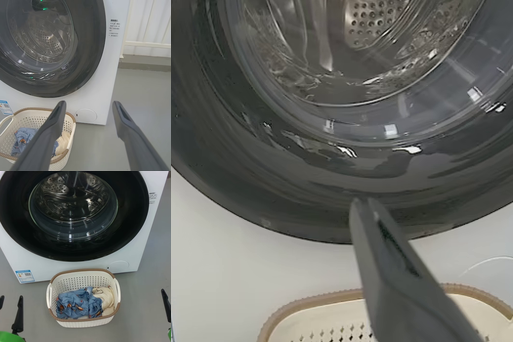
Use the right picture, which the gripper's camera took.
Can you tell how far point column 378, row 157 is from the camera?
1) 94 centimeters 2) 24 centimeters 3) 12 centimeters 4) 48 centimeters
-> 4
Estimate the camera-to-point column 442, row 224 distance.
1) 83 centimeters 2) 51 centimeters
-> 2
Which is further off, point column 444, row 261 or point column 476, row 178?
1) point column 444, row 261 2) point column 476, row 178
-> 1
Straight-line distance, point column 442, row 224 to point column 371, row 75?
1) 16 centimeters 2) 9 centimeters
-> 1
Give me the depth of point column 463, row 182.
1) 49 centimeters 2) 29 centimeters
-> 1
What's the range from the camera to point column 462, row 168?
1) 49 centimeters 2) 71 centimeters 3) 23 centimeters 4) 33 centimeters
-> 1
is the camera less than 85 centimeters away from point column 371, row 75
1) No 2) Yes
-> 2
